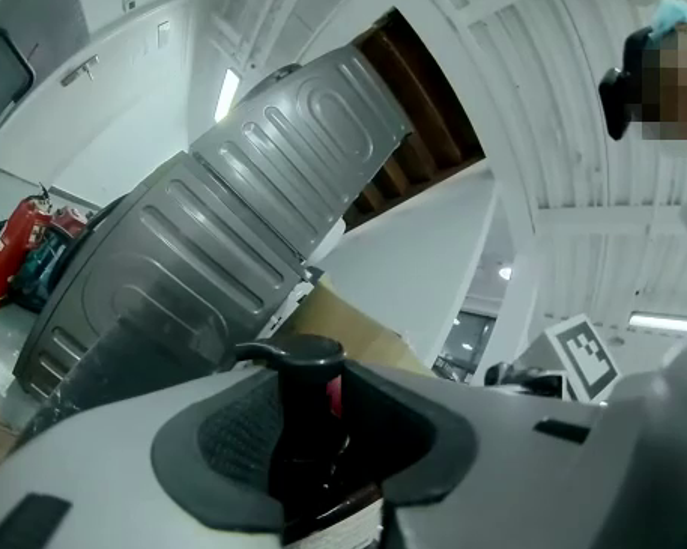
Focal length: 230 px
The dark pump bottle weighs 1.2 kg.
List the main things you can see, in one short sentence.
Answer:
I can see a dark bottle with a pump top, a large grey ribbed case, a red and teal object, a white block with a black-and-white marker, and ceiling lights.
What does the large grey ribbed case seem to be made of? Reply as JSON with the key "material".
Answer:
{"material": "plastic"}
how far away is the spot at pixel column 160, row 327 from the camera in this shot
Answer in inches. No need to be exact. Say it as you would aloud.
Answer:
Eighteen inches
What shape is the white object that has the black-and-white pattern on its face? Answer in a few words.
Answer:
Boxy, like a cube
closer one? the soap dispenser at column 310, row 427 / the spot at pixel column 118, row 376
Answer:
The soap dispenser at column 310, row 427
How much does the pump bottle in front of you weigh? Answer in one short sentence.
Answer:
The pump bottle weighs 1.2 kg.
